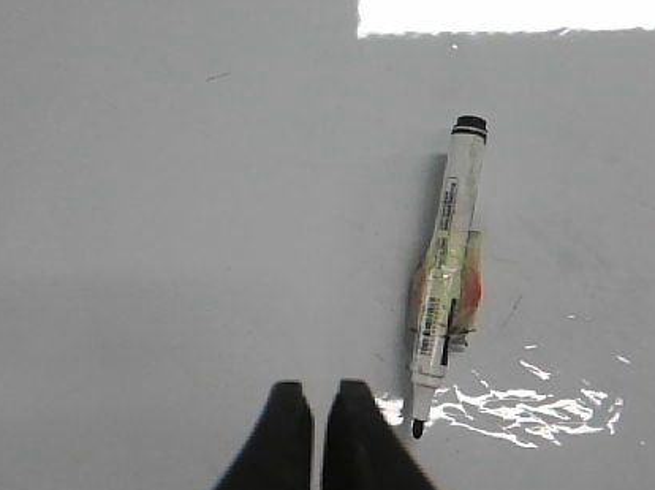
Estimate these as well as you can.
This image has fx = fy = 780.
Prompt: What distance separates pixel (95, 222) from pixel (635, 416)? [metres]
Response: 0.251 m

Prompt: From the camera, how far is pixel (26, 312)? [metres]
Response: 0.342 m

Prompt: So how far away from us is pixel (503, 231) in this picture? [metres]
Response: 0.354 m

